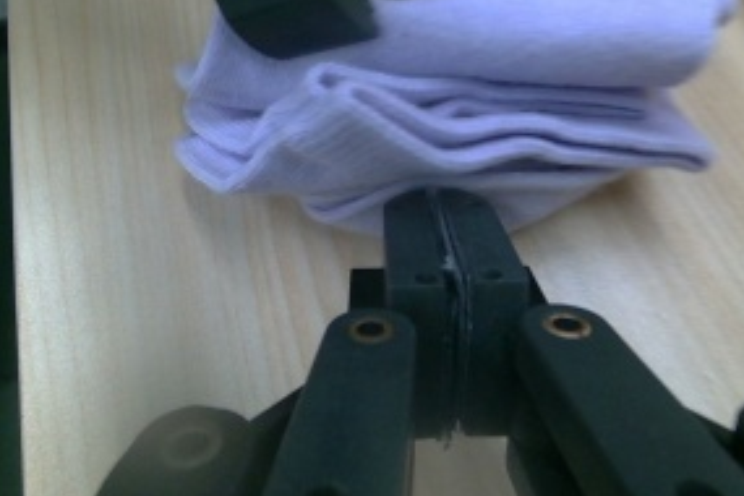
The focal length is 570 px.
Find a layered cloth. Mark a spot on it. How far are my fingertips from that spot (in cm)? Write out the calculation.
Where the fingertips would meet: pixel (427, 236), depth ≈ 11.2 cm
Layered cloth: pixel (484, 110), depth ≈ 8.7 cm
Forward = object depth - fingertip depth = 8.7 - 11.2 = -2.5 cm
Right of the fingertips ≈ 0.7 cm
Down from the fingertips ≈ -2.1 cm
Distance = sqrt(forward^2 + right^2 + down^2) = sqrt((-2.5)^2 + 0.7^2 + (-2.1)^2) = 3.3 cm
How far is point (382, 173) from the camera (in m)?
0.087
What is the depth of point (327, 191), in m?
0.093
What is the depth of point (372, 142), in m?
0.081
